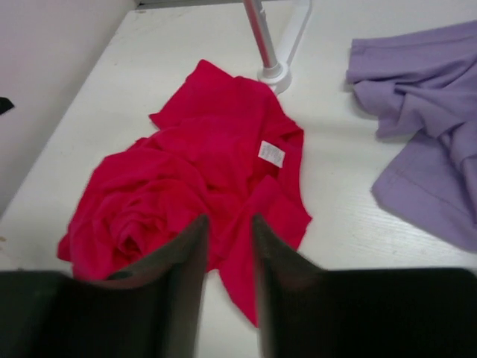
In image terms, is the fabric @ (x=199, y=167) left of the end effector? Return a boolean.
true

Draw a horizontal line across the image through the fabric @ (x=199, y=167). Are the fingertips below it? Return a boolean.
true

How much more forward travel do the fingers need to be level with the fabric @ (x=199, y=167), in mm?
244 millimeters

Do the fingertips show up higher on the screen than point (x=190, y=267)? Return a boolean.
true

